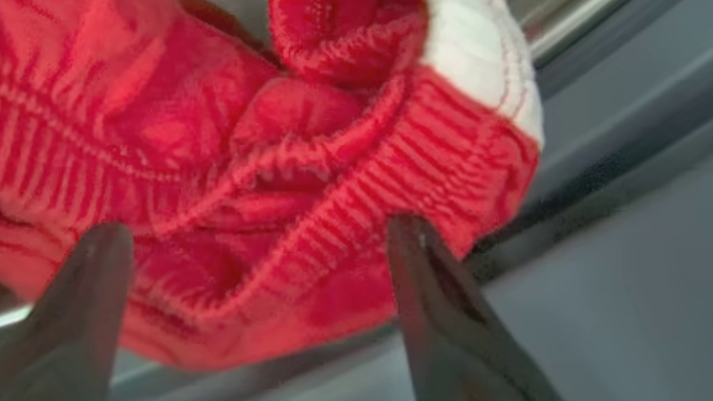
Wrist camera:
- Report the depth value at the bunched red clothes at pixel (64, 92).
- 0.093 m
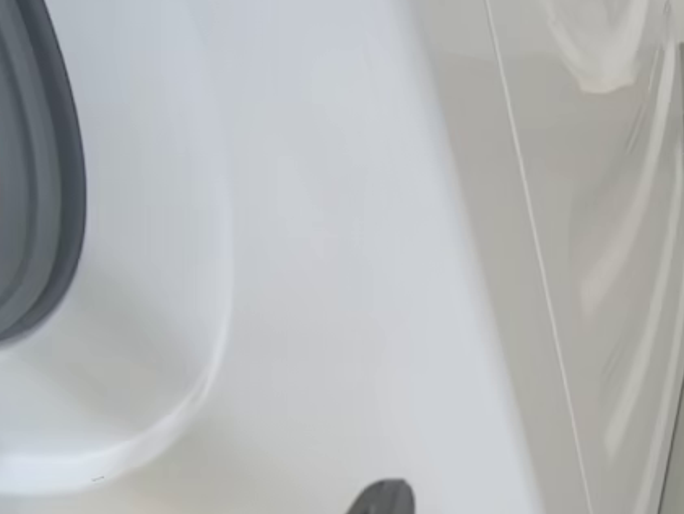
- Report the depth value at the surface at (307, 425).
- 0.310 m
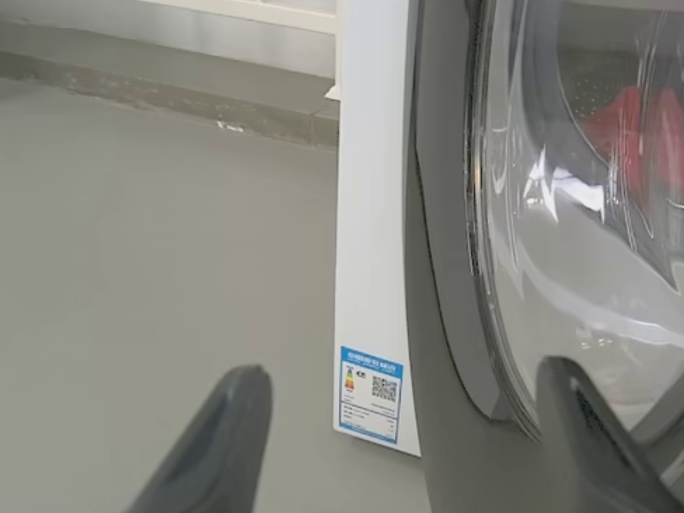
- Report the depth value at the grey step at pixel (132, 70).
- 1.365 m
